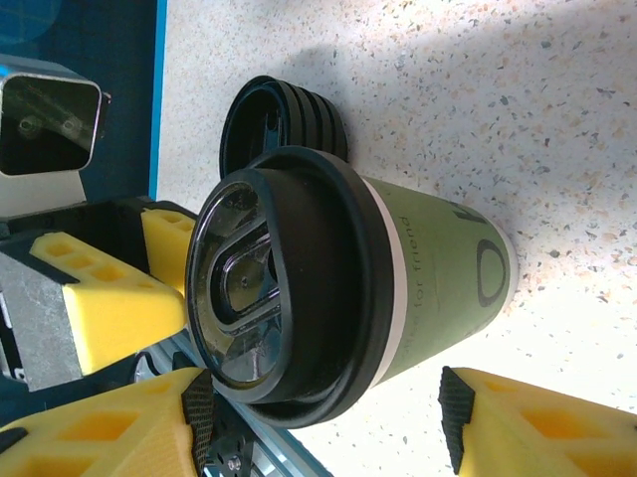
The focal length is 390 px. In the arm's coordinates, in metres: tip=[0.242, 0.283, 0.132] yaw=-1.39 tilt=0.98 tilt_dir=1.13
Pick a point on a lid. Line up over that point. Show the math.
Lid: at (273, 113)
Where the gripper would land: (348, 380)
Error right in the image ≈ -0.142 m
Error up in the image ≈ 0.127 m
Image right, in the arm's axes = (cos(yaw), sin(yaw)) = (cos(-1.39), sin(-1.39)) = (0.180, -0.984)
Image up, in the arm's axes = (-sin(yaw), cos(yaw)) = (0.984, 0.180)
Move = error right × image right + error up × image up = -0.142 × (0.180, -0.984) + 0.127 × (0.984, 0.180) = (0.099, 0.163) m
Target = tip + move = (0.242, 0.283) + (0.099, 0.163) = (0.341, 0.446) m
Distance to move = √(0.099² + 0.163²) = 0.191 m
Lined up before the move (within 0.02 m)? 0.191 ≥ 0.02, so no
